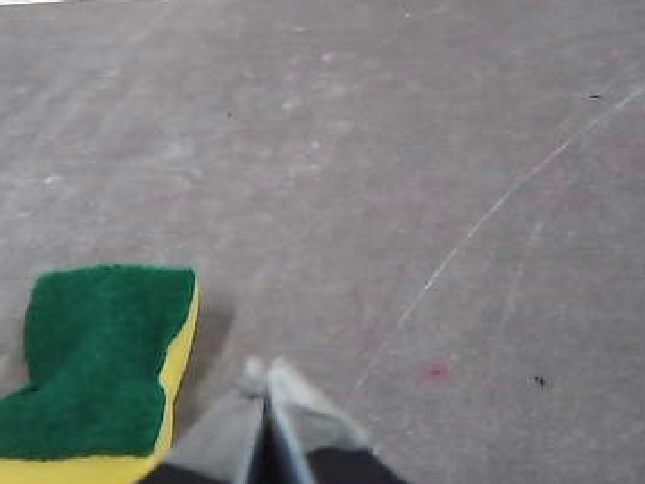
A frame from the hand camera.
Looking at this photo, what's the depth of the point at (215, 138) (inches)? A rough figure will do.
20 inches
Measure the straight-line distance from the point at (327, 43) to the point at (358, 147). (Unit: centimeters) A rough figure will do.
18 centimeters
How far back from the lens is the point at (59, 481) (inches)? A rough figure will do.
10 inches
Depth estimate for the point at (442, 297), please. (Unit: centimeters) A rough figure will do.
35 centimeters
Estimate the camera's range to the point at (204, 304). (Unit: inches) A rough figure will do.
14 inches
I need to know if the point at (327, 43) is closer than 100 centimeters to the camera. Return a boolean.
true
